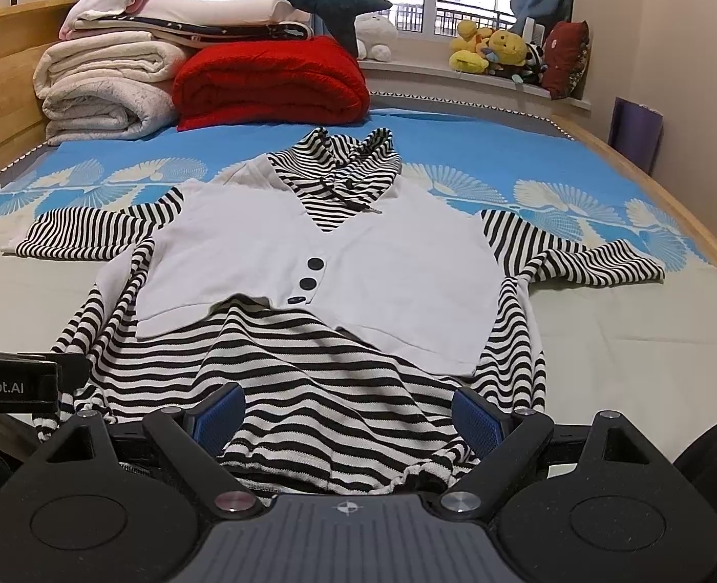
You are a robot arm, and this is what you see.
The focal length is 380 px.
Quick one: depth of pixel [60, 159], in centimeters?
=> Around 85.9 cm
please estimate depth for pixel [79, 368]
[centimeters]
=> Around 15.3 cm
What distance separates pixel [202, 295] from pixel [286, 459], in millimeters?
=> Around 230 mm
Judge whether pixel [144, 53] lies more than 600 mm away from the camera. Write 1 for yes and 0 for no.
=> 1
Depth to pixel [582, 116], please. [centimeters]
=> Around 137.0 cm
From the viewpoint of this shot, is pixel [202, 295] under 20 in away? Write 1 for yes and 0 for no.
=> 1
